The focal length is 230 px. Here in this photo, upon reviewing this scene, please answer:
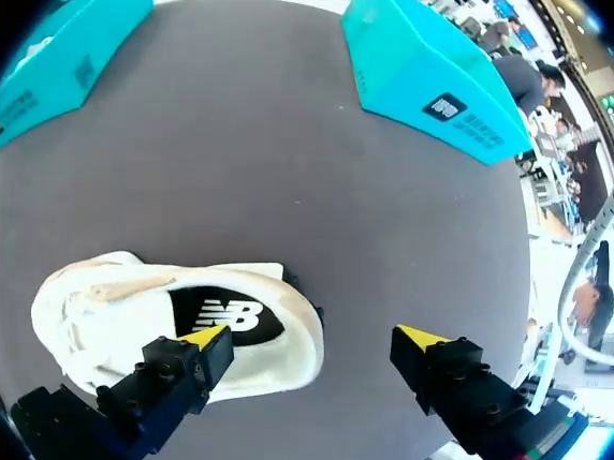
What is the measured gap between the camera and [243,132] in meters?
0.223

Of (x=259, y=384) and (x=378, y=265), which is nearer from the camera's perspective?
(x=259, y=384)

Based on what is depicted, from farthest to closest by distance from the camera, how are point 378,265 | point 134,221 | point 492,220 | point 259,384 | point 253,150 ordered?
point 492,220 > point 378,265 > point 253,150 > point 134,221 > point 259,384

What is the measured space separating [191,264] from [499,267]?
0.550 m

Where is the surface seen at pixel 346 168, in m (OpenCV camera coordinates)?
(0.045, -0.072, 0.255)

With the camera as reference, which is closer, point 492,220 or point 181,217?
point 181,217

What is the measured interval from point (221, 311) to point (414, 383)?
14.1 centimetres

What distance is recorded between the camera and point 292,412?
0.192m

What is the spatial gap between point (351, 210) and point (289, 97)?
0.163 metres

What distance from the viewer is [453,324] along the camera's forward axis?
28.1 cm

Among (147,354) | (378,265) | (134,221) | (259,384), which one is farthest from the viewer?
(378,265)

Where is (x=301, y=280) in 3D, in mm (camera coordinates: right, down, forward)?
(-6, 50, 220)

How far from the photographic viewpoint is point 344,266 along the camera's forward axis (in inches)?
9.30

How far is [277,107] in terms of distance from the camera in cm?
24.1

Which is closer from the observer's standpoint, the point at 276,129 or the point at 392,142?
the point at 276,129

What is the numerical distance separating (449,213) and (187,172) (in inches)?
14.22

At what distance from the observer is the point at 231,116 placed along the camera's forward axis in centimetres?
22.2

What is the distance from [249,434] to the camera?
0.561ft

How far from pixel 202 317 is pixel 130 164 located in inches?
7.00

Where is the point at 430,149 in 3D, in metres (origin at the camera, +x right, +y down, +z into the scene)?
(0.202, -0.137, 0.316)

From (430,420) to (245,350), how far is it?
0.373 meters

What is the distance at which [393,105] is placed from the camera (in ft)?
0.864

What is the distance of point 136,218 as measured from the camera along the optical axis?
0.177 m
